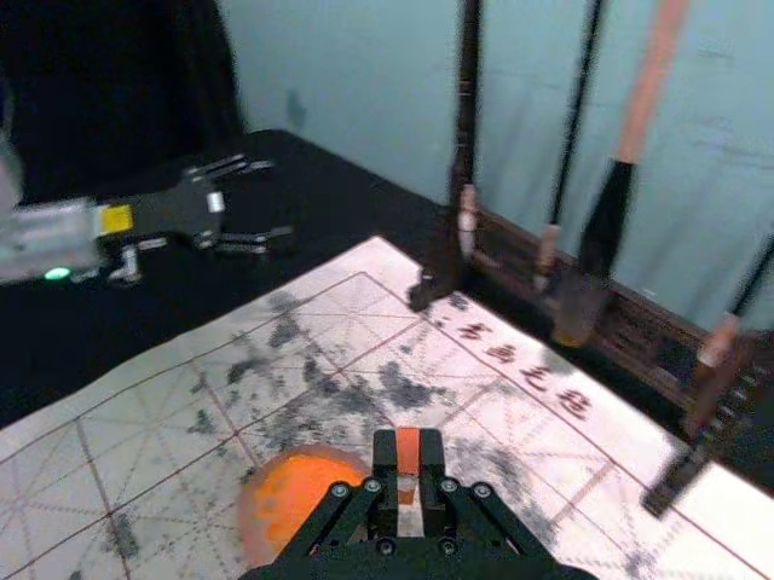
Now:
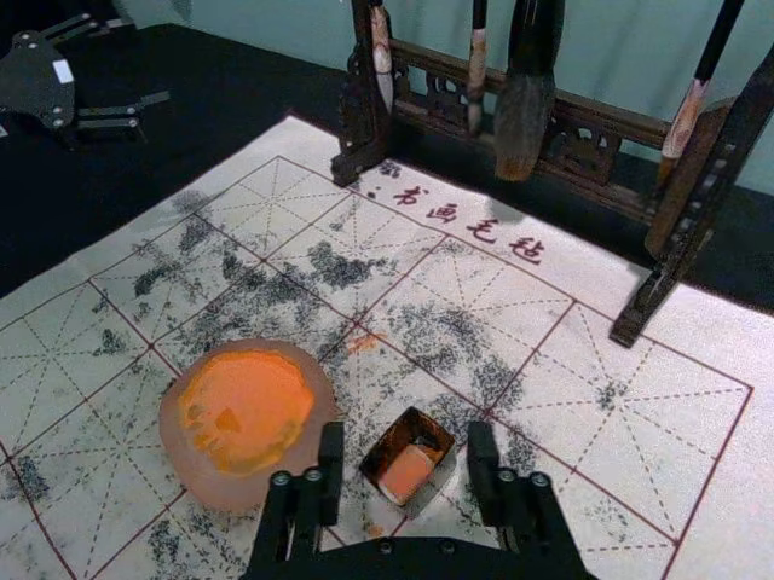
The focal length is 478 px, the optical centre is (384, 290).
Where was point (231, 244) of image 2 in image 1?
[313, 349]
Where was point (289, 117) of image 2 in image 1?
[376, 238]
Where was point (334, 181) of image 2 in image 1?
[409, 305]
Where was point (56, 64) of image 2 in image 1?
[211, 196]
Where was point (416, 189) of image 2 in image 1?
[479, 325]
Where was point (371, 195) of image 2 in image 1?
[439, 324]
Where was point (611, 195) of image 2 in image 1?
[654, 375]
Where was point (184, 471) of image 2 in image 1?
[253, 558]
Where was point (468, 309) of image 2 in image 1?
[514, 452]
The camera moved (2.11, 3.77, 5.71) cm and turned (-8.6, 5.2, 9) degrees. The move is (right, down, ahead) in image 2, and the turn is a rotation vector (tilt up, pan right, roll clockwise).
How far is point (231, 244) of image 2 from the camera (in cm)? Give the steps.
Same point in image 1: (313, 349)
Lens distortion: small
Corrected for the turn = (313, 349) rotated by (8.6, -5.2, -9) degrees = (274, 291)
Shift in y = 291 - 244 = 47 px
Pixels from centre = 291 - 290 = 1 px
Depth = (focal length · move down - pixels from centre · move ahead) / shift = (478 · 3.77 - 1 · 5.71) / 47 = (1802.06 - 5.71) / 47 = 1796.35 / 47 = 38.2 cm
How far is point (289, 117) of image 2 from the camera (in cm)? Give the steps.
Same point in image 1: (376, 238)
Lens distortion: small
Corrected for the turn = (376, 238) rotated by (8.6, -5.2, -9) degrees = (318, 169)
Shift in y = 169 - 117 = 52 px
Pixels from centre = 169 - 290 = -121 px
Depth = (focal length · move down - pixels from centre · move ahead) / shift = (478 · 3.77 - (-121) · 5.71) / 52 = (1802.06 - (-690.91)) / 52 = 2492.97 / 52 = 47.9 cm
